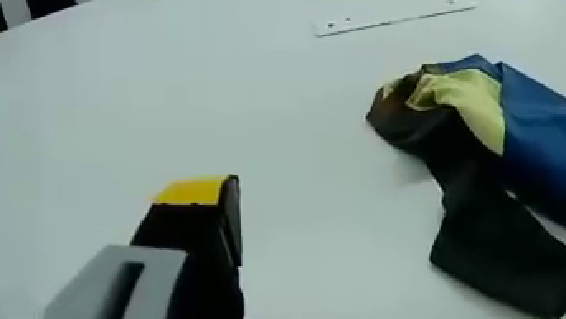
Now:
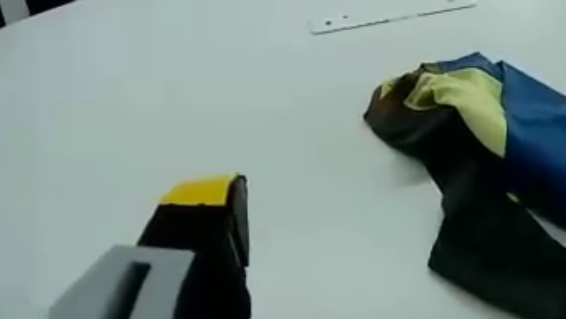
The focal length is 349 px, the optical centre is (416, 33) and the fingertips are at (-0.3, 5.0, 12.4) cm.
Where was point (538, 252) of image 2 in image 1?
[536, 247]
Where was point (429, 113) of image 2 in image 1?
[430, 113]
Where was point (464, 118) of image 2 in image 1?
[464, 118]
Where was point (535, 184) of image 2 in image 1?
[533, 182]
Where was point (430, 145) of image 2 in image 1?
[431, 144]
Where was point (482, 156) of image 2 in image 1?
[481, 155]
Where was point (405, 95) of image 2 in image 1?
[406, 95]
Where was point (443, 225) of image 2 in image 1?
[443, 222]
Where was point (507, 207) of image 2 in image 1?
[506, 204]
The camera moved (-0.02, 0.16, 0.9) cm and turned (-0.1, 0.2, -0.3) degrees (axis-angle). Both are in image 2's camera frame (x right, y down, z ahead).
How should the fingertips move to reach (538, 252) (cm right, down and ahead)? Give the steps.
Same point in image 1: (536, 247)
Lens distortion: too large to triangulate
Depth ≈ 20.5 cm
Right of the camera ≈ 8.9 cm
Down from the camera ≈ 15.8 cm
Offset = (right, down, depth) − fingertips = (8.9, 15.8, 20.5) − (-0.3, 5.0, 12.4) = (9.2, 10.8, 8.1) cm
Is that point where the fingertips would close? no
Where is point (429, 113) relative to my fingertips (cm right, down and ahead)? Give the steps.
Same point in image 1: (430, 113)
Lens distortion: small
Corrected for the turn = (430, 113) rotated by (0.1, -0.2, 0.3) degrees = (428, 112)
Shift in x = 428 − 429 = -1 px, too small to triangulate
Depth ≈ 31.6 cm
Right of the camera ≈ 1.2 cm
Down from the camera ≈ 7.4 cm
Offset = (right, down, depth) − fingertips = (1.2, 7.4, 31.6) − (-0.3, 5.0, 12.4) = (1.5, 2.4, 19.2) cm
Is that point where the fingertips would close? no
